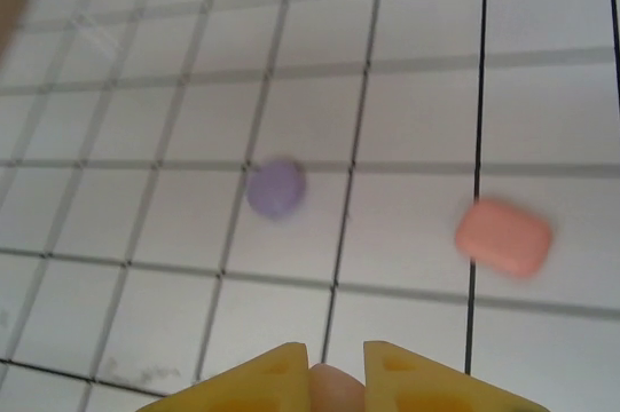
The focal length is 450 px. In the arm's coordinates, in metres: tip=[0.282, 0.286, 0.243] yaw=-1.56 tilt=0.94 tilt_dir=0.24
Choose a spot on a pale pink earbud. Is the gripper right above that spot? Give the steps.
Pale pink earbud: pixel (334, 401)
Going straight down, the gripper lands at: (340, 369)
Offset right in the picture ≈ -0.001 m
Offset up in the picture ≈ -0.006 m
Picture right, in the arm's axes = (cos(yaw), sin(yaw)) = (cos(-1.56), sin(-1.56)) = (0.011, -1.000)
Picture up, in the arm's axes = (-sin(yaw), cos(yaw)) = (1.000, 0.011)
Move = offset right · picture right + offset up · picture up = -0.001 · (0.011, -1.000) + (-0.006) · (1.000, 0.011) = (-0.006, 0.001) m
New position = tip + move = (0.282, 0.286) + (-0.006, 0.001) = (0.276, 0.287) m
Distance to move = √((-0.006)² + 0.001²) = 0.006 m
Lined up (within 0.02 m)? 0.006 < 0.02, so yes
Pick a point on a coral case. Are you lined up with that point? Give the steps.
Coral case: pixel (505, 239)
Going straight down, the gripper lands at: (340, 369)
Offset right in the picture ≈ 0.054 m
Offset up in the picture ≈ 0.094 m
Picture right, in the arm's axes = (cos(yaw), sin(yaw)) = (cos(-1.56), sin(-1.56)) = (0.011, -1.000)
Picture up, in the arm's axes = (-sin(yaw), cos(yaw)) = (1.000, 0.011)
Move = offset right · picture right + offset up · picture up = 0.054 · (0.011, -1.000) + 0.094 · (1.000, 0.011) = (0.095, -0.053) m
New position = tip + move = (0.282, 0.286) + (0.095, -0.053) = (0.377, 0.233) m
Distance to move = √(0.095² + (-0.053)²) = 0.109 m
Lined up (within 0.02 m)? 0.109 ≥ 0.02, so no
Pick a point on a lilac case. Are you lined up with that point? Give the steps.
Lilac case: pixel (276, 185)
Going straight down, the gripper lands at: (340, 369)
Offset right in the picture ≈ -0.113 m
Offset up in the picture ≈ 0.163 m
Picture right, in the arm's axes = (cos(yaw), sin(yaw)) = (cos(-1.56), sin(-1.56)) = (0.011, -1.000)
Picture up, in the arm's axes = (-sin(yaw), cos(yaw)) = (1.000, 0.011)
Move = offset right · picture right + offset up · picture up = -0.113 · (0.011, -1.000) + 0.163 · (1.000, 0.011) = (0.162, 0.115) m
New position = tip + move = (0.282, 0.286) + (0.162, 0.115) = (0.444, 0.401) m
Distance to move = √(0.162² + 0.115²) = 0.199 m
Lined up (within 0.02 m)? 0.199 ≥ 0.02, so no
